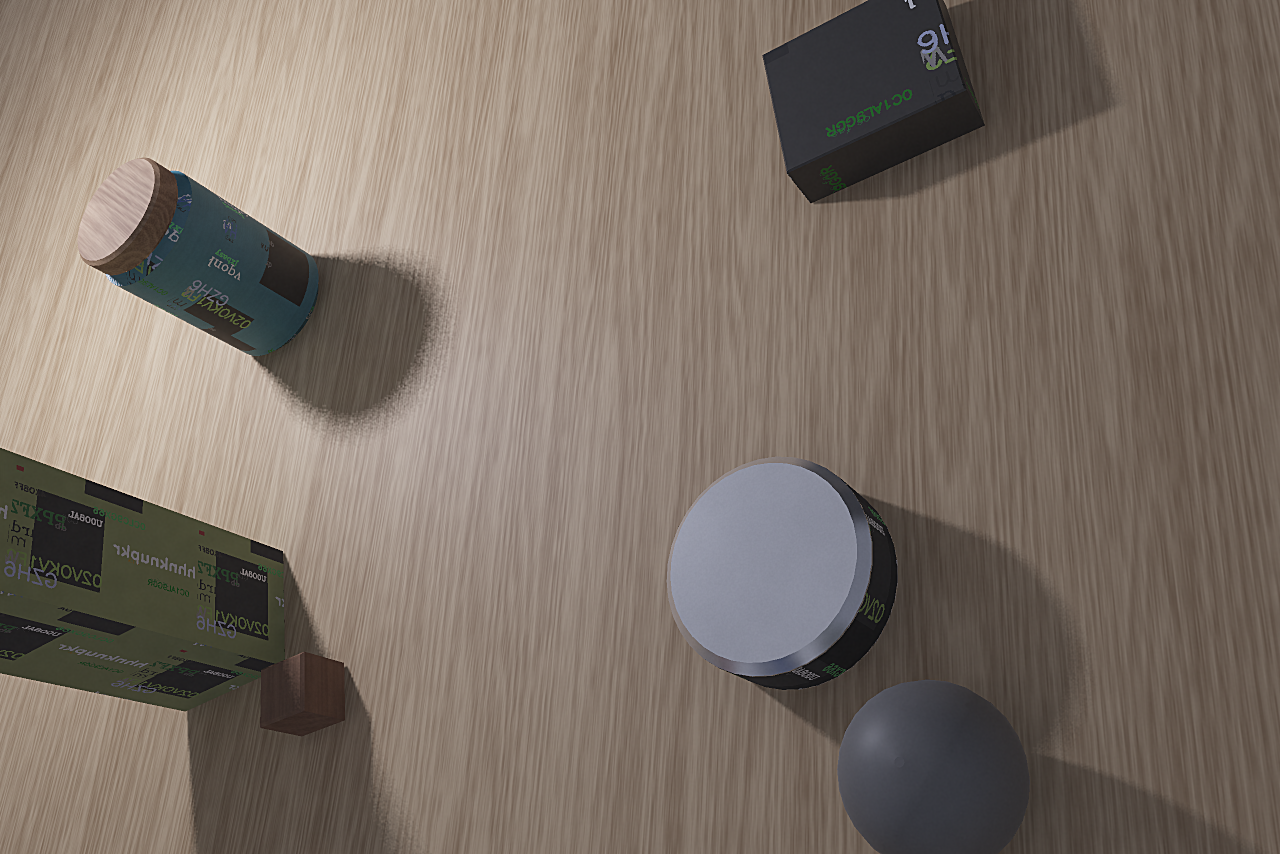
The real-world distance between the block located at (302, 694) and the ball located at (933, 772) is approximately 0.315 m.
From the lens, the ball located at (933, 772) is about 0.341 m away.
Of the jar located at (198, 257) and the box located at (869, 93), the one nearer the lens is the box.
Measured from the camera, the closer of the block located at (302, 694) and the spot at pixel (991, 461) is the spot at pixel (991, 461).
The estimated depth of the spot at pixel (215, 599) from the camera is 0.569 m.
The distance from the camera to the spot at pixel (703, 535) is 0.443 m.
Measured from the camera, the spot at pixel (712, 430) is 0.503 m away.
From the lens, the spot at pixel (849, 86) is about 0.498 m away.
